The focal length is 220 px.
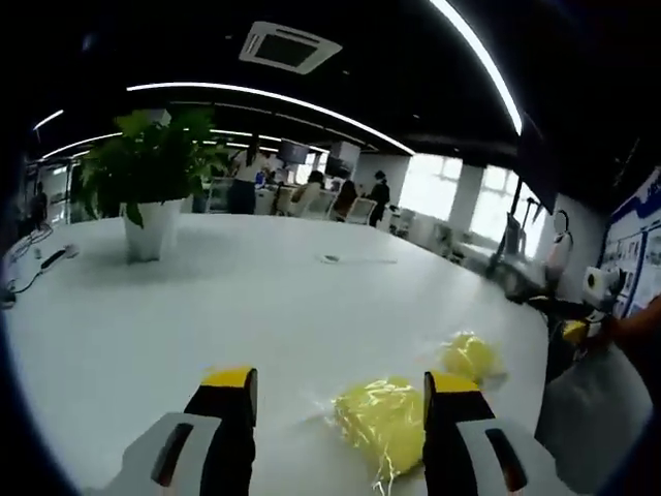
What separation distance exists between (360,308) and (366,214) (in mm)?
2916

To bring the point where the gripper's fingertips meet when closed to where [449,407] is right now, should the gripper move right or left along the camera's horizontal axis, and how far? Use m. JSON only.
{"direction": "right", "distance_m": 0.044}

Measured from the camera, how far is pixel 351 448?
0.142 metres

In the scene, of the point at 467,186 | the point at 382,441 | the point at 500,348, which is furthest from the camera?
the point at 467,186

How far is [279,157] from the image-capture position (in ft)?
9.755

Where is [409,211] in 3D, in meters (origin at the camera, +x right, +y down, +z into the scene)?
(1.562, -1.316, 4.713)

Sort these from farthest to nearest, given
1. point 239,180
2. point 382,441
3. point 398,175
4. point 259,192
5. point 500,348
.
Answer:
point 398,175 > point 259,192 > point 239,180 > point 500,348 > point 382,441

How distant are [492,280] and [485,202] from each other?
4231 mm

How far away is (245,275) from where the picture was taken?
0.392m

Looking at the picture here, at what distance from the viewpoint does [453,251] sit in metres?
2.360

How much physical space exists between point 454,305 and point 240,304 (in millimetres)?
482

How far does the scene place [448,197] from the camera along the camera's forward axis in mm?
4643

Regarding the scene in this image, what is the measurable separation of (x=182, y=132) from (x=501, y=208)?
16.820ft

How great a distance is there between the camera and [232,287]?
1.113 ft

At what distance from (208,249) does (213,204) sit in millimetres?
2677

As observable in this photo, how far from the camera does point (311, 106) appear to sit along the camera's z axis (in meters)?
3.284

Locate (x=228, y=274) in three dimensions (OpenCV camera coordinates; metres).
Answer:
(-0.214, 0.010, 0.377)

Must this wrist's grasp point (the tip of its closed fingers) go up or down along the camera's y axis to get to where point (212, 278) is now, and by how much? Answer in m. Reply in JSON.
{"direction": "up", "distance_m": 0.033}

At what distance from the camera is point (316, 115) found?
14.109ft

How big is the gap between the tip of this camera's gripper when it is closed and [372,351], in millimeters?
173

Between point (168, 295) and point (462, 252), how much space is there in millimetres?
2577

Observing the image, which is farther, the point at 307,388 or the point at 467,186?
the point at 467,186

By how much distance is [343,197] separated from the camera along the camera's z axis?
10.485 ft

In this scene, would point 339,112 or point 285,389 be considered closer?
point 285,389

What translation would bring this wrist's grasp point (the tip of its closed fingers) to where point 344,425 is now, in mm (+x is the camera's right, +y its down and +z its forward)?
(5, 77, 22)

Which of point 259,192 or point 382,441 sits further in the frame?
point 259,192

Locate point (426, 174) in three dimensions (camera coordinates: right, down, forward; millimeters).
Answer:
(2240, -2503, 5079)
